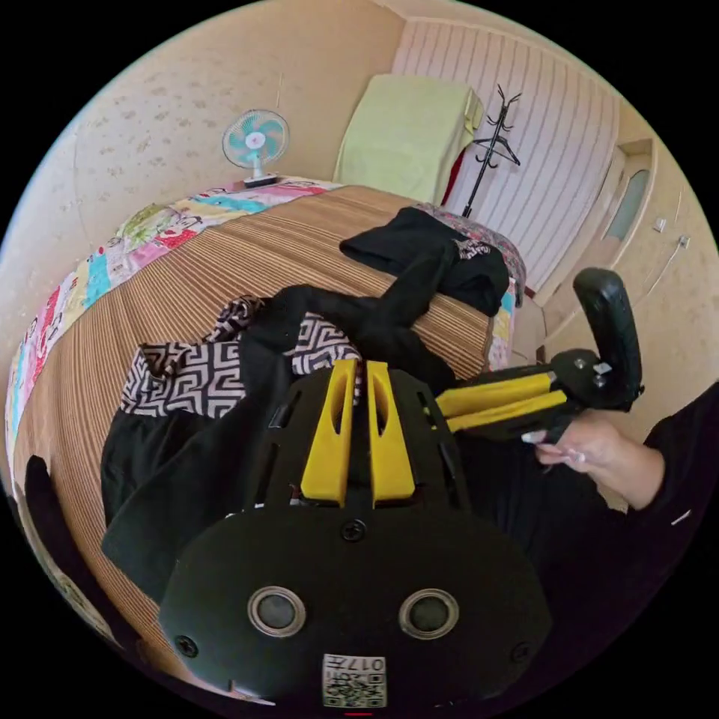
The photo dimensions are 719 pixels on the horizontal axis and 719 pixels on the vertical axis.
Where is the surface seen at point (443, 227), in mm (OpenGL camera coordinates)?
(256, 447, -560)

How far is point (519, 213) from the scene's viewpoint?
1435 mm

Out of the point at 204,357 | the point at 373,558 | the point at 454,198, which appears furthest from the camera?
the point at 454,198

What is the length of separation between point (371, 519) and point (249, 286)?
0.441 metres

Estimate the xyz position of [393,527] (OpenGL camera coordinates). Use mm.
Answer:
(8, -43, -47)

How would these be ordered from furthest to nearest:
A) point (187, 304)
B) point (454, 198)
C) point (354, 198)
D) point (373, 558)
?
point (454, 198)
point (354, 198)
point (187, 304)
point (373, 558)

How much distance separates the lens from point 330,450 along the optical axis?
0.242ft

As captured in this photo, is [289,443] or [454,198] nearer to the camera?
[289,443]

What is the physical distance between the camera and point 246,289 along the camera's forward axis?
0.364 m

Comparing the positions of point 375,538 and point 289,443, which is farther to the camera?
point 289,443

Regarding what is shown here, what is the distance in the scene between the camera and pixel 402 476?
0.066 metres

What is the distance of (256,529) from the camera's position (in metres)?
0.044

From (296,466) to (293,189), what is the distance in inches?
49.94

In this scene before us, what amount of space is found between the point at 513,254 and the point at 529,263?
1.796m

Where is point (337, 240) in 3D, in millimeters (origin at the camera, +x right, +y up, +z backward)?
(-69, 346, -513)

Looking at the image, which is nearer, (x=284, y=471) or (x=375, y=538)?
(x=375, y=538)

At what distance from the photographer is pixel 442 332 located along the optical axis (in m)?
0.360

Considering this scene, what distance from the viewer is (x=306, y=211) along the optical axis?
0.630m

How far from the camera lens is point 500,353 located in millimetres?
352

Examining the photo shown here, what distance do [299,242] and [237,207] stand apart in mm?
533

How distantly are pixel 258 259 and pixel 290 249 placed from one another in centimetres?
8.7

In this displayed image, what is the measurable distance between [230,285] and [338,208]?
0.565 metres

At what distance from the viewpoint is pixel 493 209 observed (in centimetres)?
154.3
